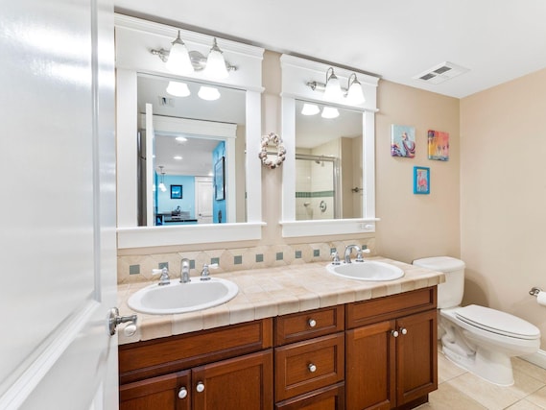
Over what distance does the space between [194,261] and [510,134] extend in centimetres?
274

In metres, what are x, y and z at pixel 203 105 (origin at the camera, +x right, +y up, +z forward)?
(-0.43, 0.63, 1.65)

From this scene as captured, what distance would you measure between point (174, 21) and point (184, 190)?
98 cm

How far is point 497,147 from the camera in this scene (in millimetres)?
2204

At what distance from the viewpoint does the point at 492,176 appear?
224 centimetres

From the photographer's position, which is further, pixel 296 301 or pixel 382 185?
pixel 382 185

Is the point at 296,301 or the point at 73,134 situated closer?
the point at 73,134

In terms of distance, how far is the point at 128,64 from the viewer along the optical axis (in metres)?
1.46

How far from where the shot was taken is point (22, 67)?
312 mm

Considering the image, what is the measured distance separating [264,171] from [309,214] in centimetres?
46

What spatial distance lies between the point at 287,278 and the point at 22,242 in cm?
129

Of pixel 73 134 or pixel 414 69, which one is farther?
pixel 414 69

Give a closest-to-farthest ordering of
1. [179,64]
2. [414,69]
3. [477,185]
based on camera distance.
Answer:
[179,64] < [414,69] < [477,185]

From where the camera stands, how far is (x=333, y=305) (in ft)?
4.11

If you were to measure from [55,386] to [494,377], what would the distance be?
2.50 metres

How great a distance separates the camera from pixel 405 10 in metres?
1.38

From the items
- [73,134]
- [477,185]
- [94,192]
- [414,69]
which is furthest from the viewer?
[477,185]

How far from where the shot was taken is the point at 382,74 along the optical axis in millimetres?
2058

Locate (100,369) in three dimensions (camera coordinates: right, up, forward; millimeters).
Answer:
(-374, -357, 575)

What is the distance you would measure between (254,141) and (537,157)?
224 cm

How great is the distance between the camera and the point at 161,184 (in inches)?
62.0

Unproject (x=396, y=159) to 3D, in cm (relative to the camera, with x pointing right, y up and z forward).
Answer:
(107, 39, 218)

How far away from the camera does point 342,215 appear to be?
200 cm
